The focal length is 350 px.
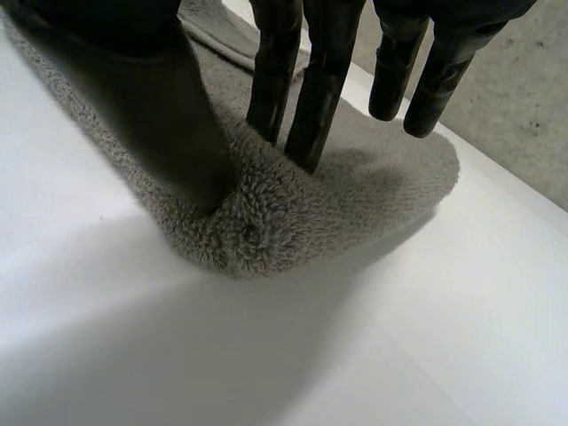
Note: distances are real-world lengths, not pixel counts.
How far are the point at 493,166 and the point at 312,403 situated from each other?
0.522 metres

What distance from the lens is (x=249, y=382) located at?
0.156m

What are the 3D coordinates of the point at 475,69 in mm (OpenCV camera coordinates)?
(322, -233, 574)

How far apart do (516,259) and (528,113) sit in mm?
336

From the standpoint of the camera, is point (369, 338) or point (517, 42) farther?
point (517, 42)

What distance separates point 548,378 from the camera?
23.0 centimetres

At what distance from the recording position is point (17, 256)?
15.4 cm

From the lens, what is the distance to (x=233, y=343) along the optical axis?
0.166m

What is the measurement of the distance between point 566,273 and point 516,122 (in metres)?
0.299

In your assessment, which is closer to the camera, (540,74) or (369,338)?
(369,338)

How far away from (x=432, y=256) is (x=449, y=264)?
0.016 m

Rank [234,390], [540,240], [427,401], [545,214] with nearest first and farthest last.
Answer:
[234,390] < [427,401] < [540,240] < [545,214]

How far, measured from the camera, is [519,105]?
54.5cm

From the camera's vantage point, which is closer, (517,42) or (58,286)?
(58,286)

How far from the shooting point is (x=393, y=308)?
0.221 m

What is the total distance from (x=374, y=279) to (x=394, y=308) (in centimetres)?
2.2

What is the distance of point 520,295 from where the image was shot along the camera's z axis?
0.286 meters

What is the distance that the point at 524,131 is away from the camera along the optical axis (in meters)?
0.547

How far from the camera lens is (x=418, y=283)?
0.804ft

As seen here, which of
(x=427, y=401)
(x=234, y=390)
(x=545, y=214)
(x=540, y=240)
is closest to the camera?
(x=234, y=390)

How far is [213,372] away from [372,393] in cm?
8.2

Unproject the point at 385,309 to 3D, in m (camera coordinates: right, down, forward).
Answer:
(0.065, 0.062, 0.218)

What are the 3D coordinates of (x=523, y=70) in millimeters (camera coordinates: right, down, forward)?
(374, -216, 534)
